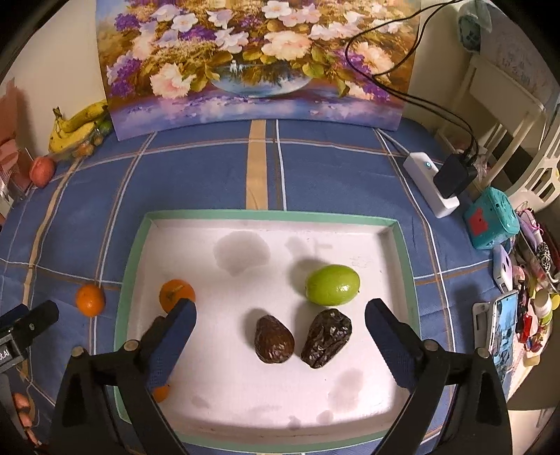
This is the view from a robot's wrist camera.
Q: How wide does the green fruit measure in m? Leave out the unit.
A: 0.049
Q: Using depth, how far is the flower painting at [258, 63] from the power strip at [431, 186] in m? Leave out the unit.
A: 0.329
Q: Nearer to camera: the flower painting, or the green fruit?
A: green fruit
